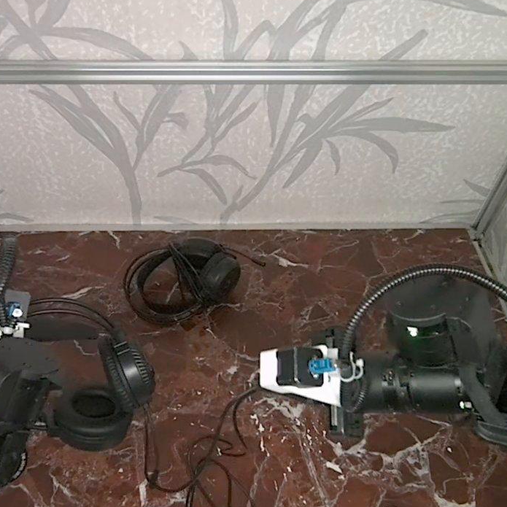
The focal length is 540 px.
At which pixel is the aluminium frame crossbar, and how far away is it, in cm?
(498, 74), 95.8 cm
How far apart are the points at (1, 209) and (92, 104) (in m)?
0.364
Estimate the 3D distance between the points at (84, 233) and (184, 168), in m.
0.278
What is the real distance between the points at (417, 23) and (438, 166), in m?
0.338
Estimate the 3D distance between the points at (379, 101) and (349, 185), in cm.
20.7
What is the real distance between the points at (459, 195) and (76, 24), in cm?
88.4
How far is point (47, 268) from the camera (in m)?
1.155
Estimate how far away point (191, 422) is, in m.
0.938
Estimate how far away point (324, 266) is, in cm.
117.1
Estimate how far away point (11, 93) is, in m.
1.014
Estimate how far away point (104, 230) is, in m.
1.239
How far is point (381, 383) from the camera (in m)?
0.466
